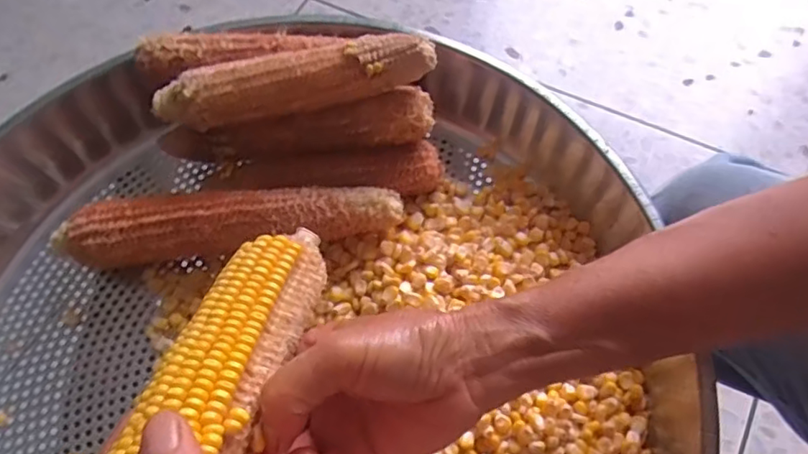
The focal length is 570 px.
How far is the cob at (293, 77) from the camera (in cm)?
37.0
